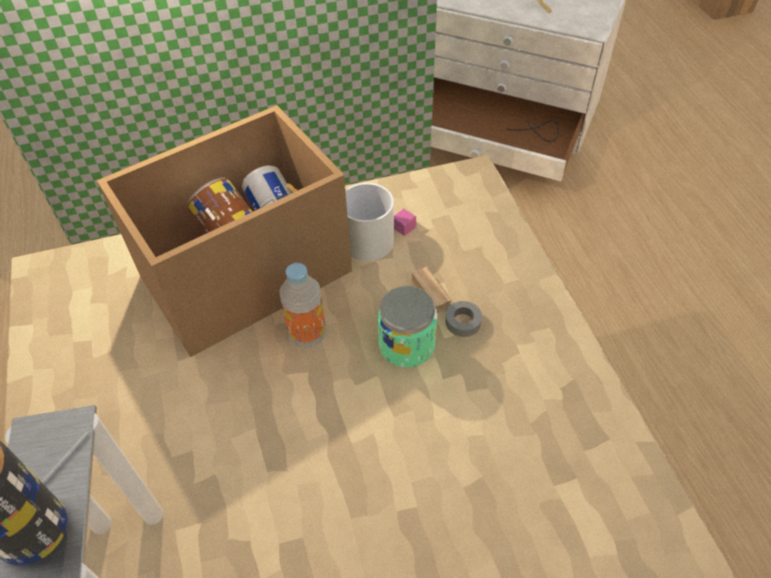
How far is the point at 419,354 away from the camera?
1056 millimetres

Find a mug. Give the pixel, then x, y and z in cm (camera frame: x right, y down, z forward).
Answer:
(370, 232), at (-2.5, -9.2, 116.3)

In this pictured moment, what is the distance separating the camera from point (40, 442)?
0.726m

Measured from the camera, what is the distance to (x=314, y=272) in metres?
1.144

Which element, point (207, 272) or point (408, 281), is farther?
point (408, 281)

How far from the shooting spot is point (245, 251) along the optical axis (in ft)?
3.331

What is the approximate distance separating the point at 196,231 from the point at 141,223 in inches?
4.05

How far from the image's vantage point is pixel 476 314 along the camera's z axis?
1119mm

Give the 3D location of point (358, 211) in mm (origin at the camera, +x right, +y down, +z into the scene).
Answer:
(-48, -137, 1241)

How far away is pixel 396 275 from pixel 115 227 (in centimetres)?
84.9

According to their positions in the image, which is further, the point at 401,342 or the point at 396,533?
the point at 401,342

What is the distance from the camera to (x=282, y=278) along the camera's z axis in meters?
1.105

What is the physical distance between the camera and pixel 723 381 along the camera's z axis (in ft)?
5.795

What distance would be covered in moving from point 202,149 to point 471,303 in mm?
485

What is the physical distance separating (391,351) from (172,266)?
1.104ft

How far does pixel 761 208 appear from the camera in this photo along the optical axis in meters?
2.137

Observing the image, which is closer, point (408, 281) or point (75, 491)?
point (75, 491)

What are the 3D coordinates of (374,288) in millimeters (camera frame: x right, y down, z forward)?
(-18, -1, 1180)

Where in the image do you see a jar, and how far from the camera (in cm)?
(406,326), 100.7 cm
